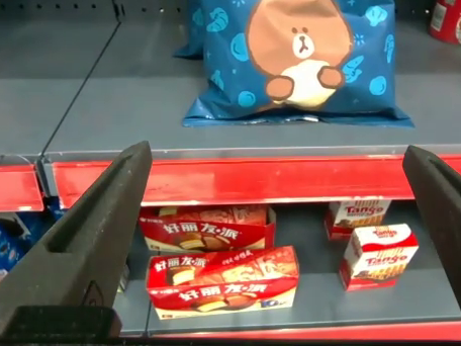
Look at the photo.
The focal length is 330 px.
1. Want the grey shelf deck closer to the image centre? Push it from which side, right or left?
Left
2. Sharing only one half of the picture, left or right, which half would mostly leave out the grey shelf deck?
Right
